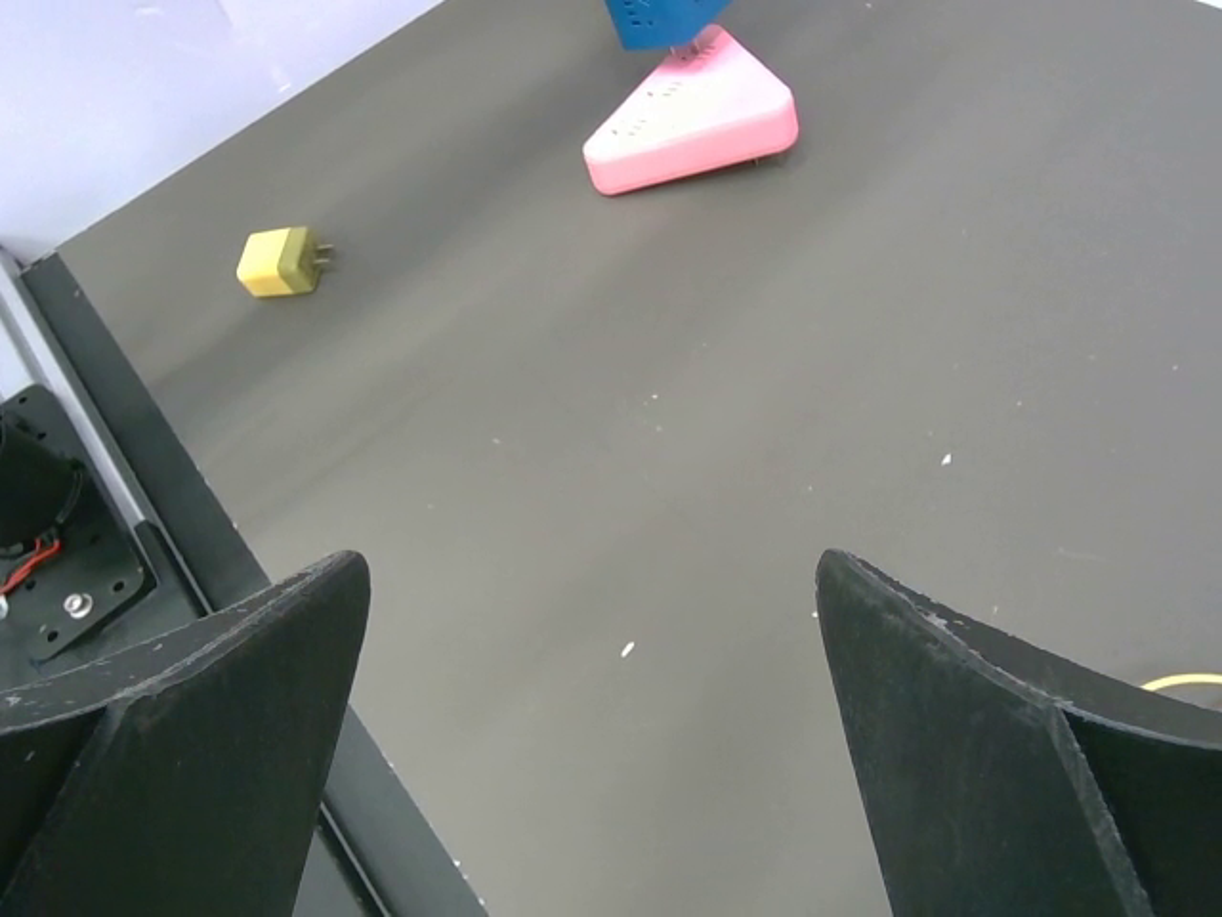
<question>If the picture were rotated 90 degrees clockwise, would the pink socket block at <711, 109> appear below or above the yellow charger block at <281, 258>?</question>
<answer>Below</answer>
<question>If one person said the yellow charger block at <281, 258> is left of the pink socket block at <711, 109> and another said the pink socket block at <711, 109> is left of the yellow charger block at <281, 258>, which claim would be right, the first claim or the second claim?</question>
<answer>The first claim</answer>
